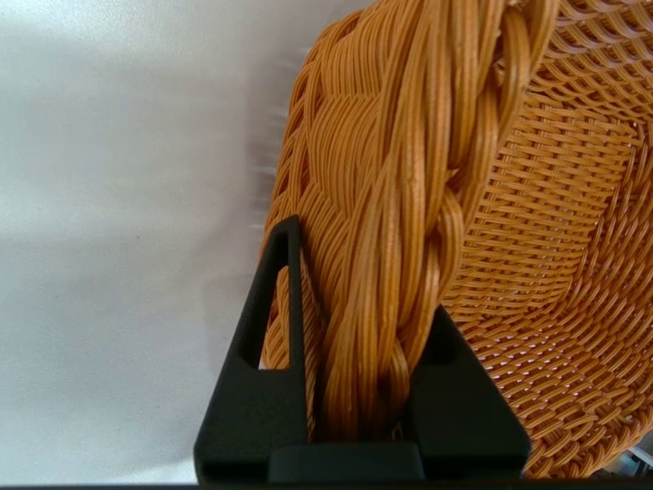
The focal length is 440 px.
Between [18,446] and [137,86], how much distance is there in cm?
13.1

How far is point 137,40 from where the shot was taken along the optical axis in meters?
0.124

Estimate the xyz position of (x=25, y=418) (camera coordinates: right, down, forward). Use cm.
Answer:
(-10.5, 6.0, 14.5)

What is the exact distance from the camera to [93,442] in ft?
0.534

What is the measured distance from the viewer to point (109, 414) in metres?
0.163

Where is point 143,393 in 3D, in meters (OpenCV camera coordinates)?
(-0.072, 0.059, 0.168)

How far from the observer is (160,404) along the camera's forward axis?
0.573 ft

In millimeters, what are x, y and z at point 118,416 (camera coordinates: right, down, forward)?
(-81, 67, 165)

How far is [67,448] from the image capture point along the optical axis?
6.20 inches

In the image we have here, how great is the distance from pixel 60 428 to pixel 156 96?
123mm

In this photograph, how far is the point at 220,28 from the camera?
135 millimetres

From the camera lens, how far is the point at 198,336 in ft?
0.570

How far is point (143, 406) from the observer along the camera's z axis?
0.170 meters

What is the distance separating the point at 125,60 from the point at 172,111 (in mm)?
19

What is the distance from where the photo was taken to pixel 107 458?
0.170 m
